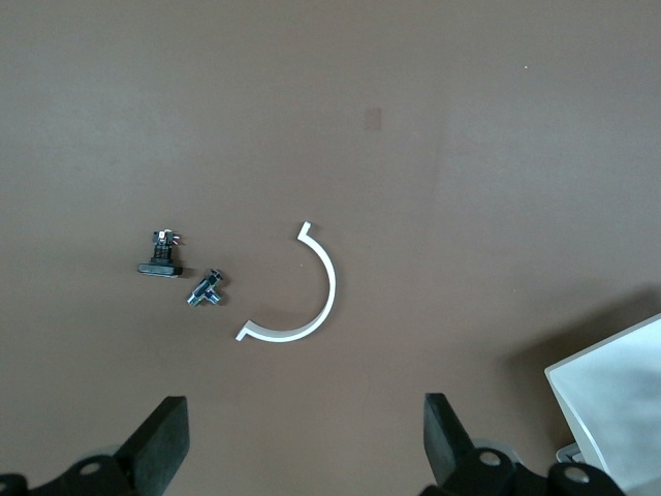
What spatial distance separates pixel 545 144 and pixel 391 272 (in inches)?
10.72

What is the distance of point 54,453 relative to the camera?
61.3 centimetres

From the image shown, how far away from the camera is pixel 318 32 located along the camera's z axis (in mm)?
521

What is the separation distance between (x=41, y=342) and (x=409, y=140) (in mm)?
606

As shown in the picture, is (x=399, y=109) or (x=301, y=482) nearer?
(x=399, y=109)

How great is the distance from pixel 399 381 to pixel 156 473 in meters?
0.510

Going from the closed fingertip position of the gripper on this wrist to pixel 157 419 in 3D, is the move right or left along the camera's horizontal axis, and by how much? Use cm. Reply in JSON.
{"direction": "left", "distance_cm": 4.7}

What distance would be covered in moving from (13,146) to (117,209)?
0.160 meters

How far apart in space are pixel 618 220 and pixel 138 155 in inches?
26.44

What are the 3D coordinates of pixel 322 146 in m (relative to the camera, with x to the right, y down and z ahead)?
(-0.015, -0.144, 0.542)

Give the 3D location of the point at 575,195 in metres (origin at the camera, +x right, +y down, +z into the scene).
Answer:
(0.336, -0.079, 0.551)

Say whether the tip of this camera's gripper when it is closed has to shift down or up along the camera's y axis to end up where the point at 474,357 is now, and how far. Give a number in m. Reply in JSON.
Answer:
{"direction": "down", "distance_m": 0.092}

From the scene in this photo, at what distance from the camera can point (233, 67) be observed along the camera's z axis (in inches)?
20.77

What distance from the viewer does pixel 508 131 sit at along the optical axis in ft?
1.768

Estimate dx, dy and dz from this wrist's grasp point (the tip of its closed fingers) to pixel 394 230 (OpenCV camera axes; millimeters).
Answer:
(94, -92, 395)

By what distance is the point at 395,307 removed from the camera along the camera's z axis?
1.890 feet

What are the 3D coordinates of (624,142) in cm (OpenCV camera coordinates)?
(39.6, -15.0, 54.0)

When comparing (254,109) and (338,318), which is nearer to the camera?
(254,109)

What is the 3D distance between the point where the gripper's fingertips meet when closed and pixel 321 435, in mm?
493

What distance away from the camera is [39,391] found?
597 millimetres

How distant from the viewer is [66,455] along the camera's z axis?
0.614m

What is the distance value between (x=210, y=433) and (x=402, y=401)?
11.65 inches

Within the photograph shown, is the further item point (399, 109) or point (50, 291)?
point (50, 291)

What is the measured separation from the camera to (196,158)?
1.789 ft

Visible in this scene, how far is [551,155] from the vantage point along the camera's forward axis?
543mm
